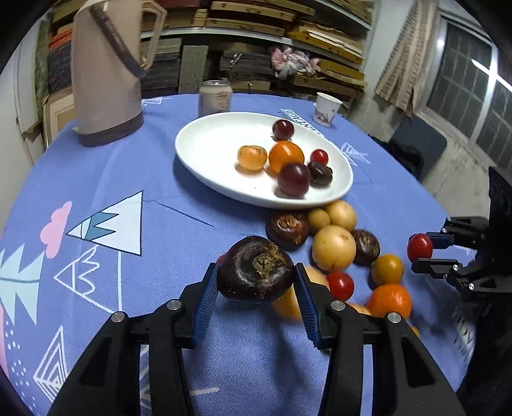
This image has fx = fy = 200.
Panning which way, left or right, would be a mistake if you want the red tomato at <420, 247> centred in the shot?
(A) left
(B) right
(A) left
Imagine looking back at the camera from the far side of the scene. Would the dark fruit at <255, 272> be on your right or left compared to the red tomato at <420, 247>?
(A) left
(B) right
(B) right
